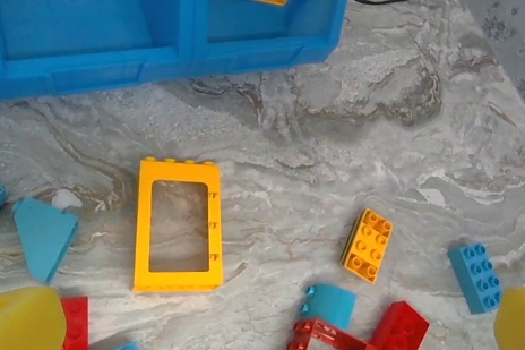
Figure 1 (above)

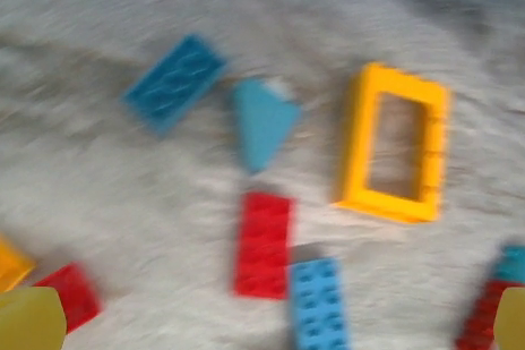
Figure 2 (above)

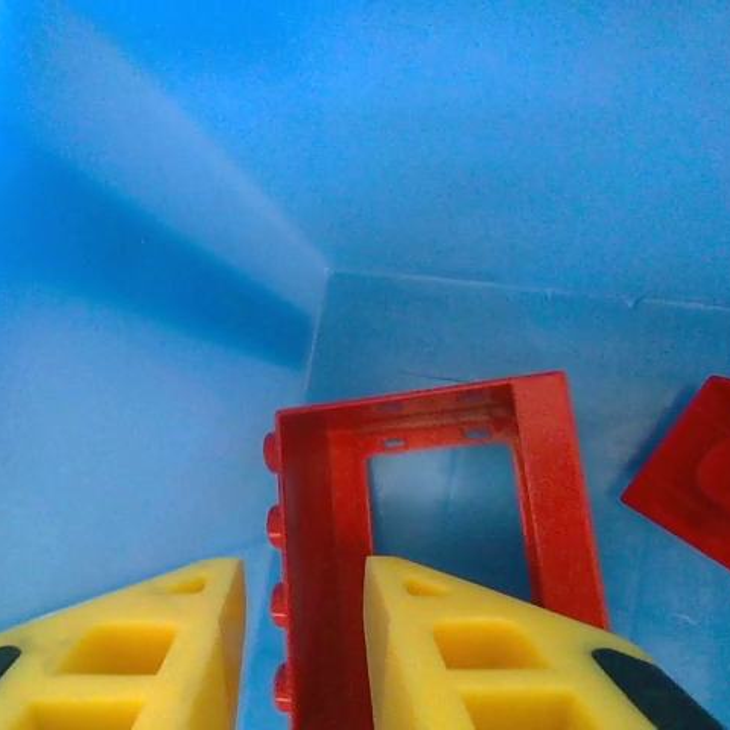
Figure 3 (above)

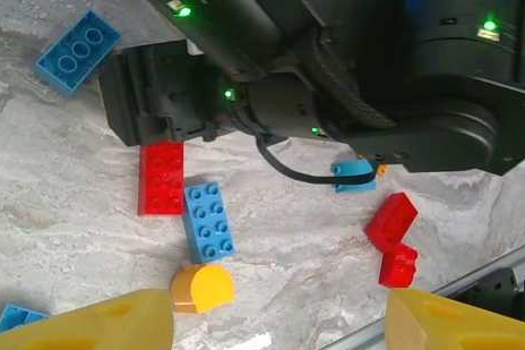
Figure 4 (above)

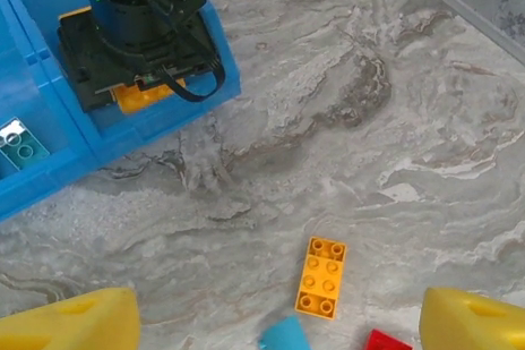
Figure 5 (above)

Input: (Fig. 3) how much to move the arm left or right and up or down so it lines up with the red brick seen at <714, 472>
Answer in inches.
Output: right by 3.0 inches, then up by 0.2 inches
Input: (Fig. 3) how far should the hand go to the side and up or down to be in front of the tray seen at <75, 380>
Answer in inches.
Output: left by 1.2 inches, then up by 1.4 inches
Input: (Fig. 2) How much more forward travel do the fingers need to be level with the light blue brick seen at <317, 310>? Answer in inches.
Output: 5.3 inches
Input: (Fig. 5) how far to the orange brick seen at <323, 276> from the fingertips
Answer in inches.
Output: 11.0 inches
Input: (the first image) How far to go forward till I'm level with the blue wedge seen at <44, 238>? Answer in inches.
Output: 6.8 inches
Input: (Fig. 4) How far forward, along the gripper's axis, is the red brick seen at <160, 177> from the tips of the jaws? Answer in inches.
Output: 9.4 inches
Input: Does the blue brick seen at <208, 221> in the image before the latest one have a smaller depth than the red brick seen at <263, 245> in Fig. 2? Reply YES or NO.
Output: NO
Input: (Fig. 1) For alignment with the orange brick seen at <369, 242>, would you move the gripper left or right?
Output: right
